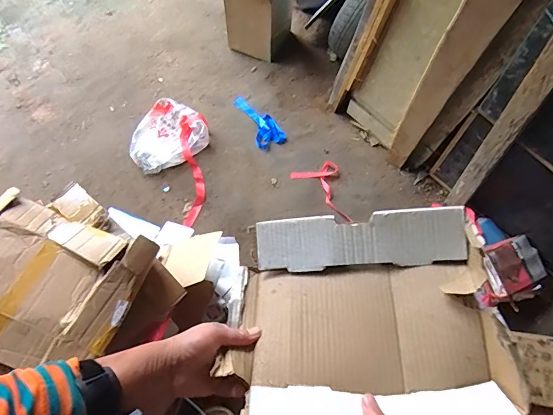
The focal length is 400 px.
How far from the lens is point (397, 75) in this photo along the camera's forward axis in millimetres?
1305

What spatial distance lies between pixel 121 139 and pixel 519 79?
4.306 ft

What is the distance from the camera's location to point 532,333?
126.2cm

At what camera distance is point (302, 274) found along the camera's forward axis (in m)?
0.541

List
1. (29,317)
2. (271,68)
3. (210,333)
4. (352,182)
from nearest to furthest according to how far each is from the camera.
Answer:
1. (210,333)
2. (29,317)
3. (352,182)
4. (271,68)

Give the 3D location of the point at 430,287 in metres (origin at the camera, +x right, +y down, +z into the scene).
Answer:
(0.193, 0.100, 0.494)

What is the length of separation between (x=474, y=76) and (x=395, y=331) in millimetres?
897

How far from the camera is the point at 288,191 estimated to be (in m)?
1.490

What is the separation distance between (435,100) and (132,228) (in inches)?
41.03

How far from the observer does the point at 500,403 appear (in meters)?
0.402

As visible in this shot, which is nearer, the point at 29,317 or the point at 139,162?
the point at 29,317

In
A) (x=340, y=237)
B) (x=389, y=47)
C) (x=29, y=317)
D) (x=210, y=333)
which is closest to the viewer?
(x=210, y=333)

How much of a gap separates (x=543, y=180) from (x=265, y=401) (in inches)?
45.32

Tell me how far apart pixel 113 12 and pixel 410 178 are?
1.551 m

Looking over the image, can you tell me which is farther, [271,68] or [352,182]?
[271,68]

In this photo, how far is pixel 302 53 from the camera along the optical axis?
5.893 ft

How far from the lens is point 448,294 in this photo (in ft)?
1.576

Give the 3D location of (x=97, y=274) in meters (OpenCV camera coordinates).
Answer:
(-0.412, 0.155, 0.913)

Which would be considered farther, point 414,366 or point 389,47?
point 389,47

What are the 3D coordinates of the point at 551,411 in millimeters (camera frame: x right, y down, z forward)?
(781, 580, 1126)

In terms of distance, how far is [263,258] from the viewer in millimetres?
552

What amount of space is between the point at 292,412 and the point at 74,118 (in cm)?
159.2

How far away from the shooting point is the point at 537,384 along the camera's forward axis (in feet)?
3.846
